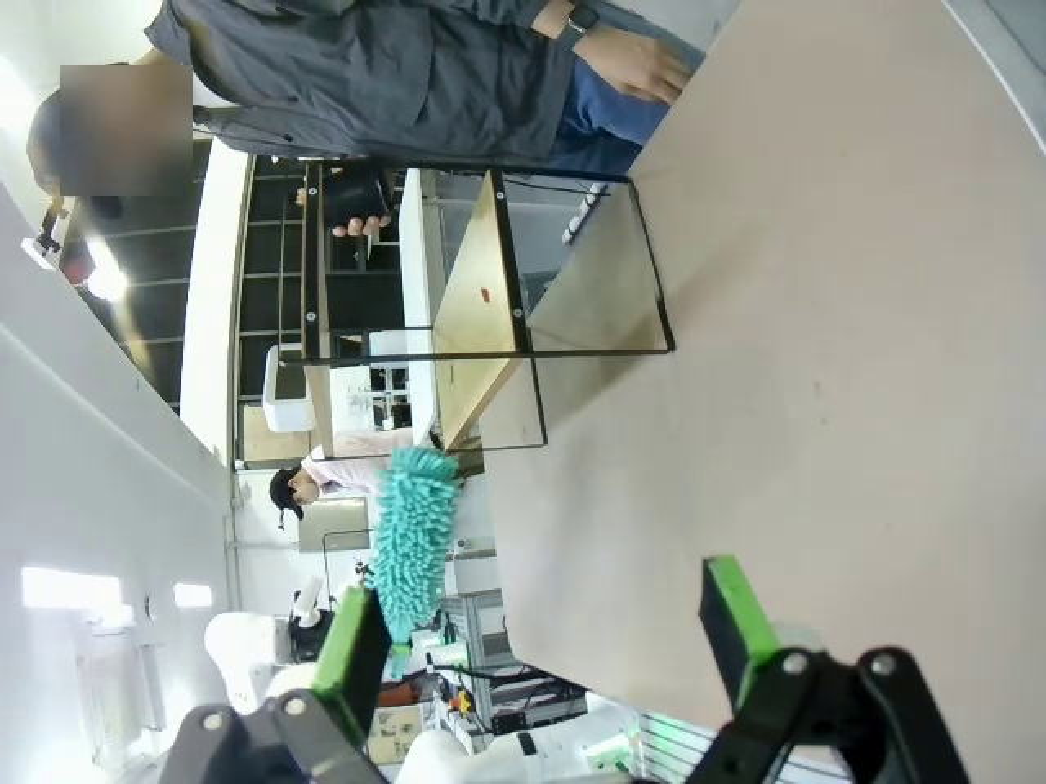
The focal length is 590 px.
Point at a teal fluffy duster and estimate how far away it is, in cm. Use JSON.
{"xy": [419, 485], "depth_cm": 69.2}
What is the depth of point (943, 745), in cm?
6.3
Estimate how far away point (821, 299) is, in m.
0.37
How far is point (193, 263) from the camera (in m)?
5.22
